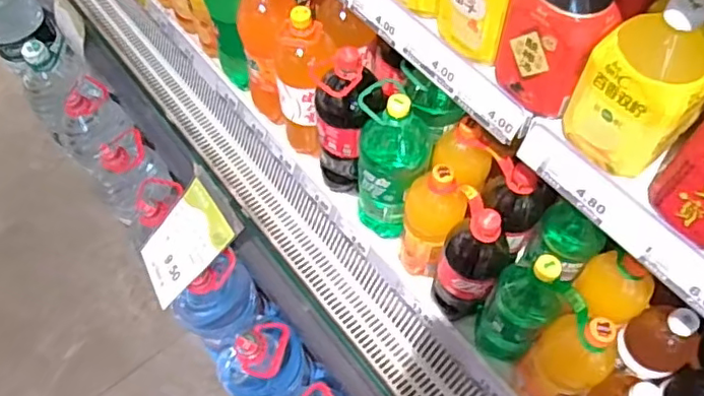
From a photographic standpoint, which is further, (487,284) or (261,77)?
(261,77)

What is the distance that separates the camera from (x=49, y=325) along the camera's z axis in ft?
4.415

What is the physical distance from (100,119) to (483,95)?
100.8 centimetres

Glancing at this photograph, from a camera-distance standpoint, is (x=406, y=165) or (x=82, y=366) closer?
(x=406, y=165)

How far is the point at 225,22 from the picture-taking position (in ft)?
3.388

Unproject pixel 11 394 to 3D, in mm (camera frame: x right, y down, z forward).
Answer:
(-715, 413, 1285)

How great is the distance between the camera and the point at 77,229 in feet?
4.738

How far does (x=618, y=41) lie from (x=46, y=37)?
1.434 m

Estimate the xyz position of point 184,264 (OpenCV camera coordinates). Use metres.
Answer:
(-0.291, 0.115, 1.055)

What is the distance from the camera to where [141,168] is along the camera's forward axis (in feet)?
4.424

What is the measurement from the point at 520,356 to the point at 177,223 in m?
0.618

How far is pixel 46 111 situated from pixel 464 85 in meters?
1.104

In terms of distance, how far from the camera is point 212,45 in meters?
1.137

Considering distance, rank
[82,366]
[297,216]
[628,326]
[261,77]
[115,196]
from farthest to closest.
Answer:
[115,196]
[82,366]
[297,216]
[261,77]
[628,326]

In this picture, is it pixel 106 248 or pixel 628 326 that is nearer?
pixel 628 326

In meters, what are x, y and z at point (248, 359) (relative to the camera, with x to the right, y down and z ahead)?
(-0.170, 0.266, 1.002)

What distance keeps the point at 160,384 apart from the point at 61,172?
0.600 metres

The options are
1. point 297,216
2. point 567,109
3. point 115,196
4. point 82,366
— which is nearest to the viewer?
point 567,109

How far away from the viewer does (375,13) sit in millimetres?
763

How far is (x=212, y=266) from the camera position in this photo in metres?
1.044

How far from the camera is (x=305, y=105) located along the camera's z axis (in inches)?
37.45

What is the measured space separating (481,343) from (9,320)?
3.456 feet

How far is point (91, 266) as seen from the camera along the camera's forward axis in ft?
4.639
